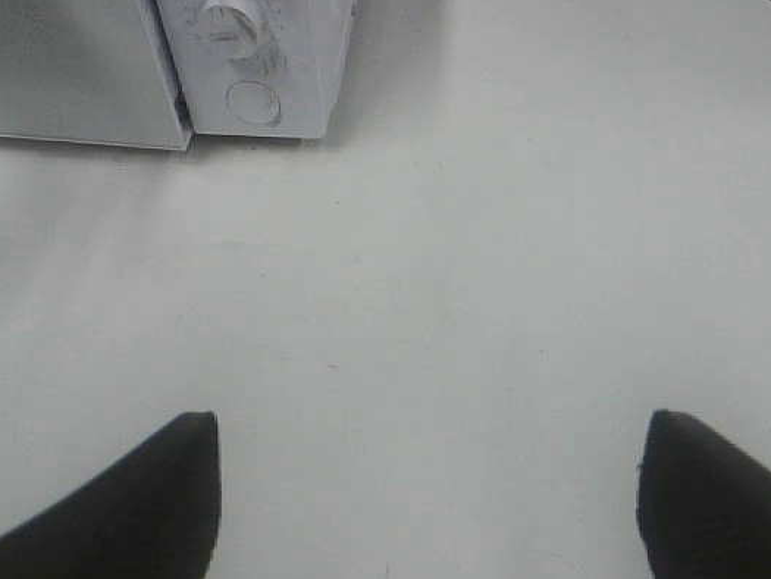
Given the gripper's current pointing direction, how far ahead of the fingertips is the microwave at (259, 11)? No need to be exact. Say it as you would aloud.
three hundred sixty-eight millimetres
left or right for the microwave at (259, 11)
left
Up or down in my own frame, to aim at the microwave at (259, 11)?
up
